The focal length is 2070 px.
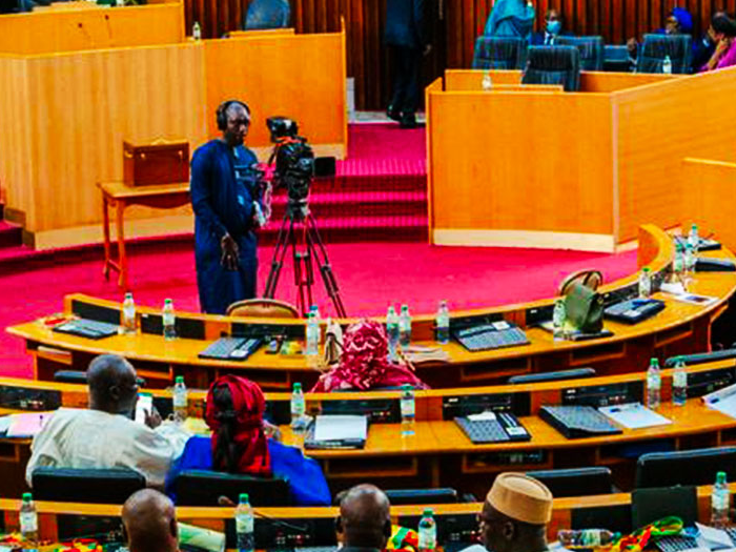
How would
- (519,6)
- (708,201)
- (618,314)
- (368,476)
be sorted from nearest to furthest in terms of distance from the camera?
1. (368,476)
2. (618,314)
3. (708,201)
4. (519,6)

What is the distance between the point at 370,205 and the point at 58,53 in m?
2.56

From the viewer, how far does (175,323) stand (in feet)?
32.6

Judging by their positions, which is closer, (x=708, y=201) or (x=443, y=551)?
(x=443, y=551)

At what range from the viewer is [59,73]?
14191 millimetres

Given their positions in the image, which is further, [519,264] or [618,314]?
[519,264]

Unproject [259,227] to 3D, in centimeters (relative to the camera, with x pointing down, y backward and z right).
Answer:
(-28, -1203, -63)

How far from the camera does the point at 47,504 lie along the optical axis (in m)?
7.02

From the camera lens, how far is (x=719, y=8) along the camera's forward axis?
17.2 m

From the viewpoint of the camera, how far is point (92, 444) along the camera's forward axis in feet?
24.7

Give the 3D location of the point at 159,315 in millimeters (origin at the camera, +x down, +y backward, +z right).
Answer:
(194, -10080, -1019)

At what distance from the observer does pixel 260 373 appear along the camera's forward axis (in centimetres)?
957

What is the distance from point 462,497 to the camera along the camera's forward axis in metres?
8.51

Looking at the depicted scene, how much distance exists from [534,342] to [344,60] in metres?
6.63

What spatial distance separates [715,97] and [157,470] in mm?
8203

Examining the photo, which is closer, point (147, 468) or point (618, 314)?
point (147, 468)

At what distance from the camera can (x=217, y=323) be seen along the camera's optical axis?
10.0 meters

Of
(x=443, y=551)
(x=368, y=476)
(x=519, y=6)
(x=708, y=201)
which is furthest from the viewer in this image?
(x=519, y=6)

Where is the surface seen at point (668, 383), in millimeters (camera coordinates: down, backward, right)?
(466, -9053, 1295)

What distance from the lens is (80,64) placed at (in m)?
14.3

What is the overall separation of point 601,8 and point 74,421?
10833 mm

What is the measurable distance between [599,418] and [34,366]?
4260mm

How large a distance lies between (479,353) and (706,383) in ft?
3.81
